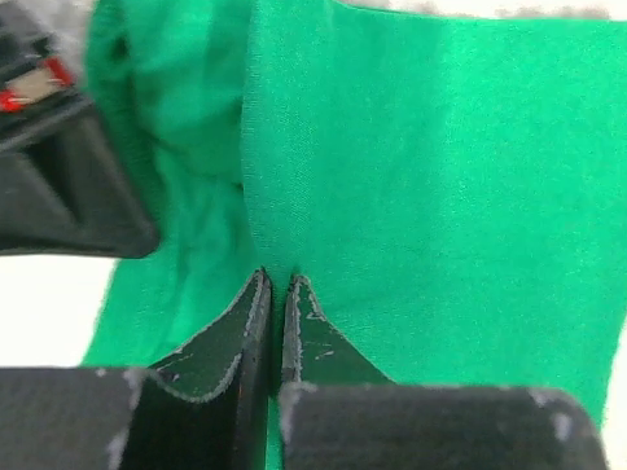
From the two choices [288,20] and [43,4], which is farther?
[43,4]

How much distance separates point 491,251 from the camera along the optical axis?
217 millimetres

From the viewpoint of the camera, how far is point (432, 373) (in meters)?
0.215

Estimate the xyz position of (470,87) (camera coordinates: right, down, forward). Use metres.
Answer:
(0.066, -0.062, 0.213)

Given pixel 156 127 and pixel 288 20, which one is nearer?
pixel 288 20

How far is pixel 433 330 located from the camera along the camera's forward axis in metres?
0.216

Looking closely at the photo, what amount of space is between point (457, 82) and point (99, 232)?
0.507ft

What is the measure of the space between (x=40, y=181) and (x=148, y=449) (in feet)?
0.457

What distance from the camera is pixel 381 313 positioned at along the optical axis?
0.212 m

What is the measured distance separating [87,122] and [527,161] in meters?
0.172

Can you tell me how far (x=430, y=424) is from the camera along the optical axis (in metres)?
0.032

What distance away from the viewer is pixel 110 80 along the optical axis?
0.201m

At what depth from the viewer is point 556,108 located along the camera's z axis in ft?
0.706

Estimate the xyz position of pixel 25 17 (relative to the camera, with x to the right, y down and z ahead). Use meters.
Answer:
(-0.083, -0.062, 0.141)

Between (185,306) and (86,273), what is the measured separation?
4.7 centimetres

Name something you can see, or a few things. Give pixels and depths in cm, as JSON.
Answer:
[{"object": "green t-shirt", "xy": [434, 170], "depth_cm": 21.3}]

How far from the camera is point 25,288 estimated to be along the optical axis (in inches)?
8.63
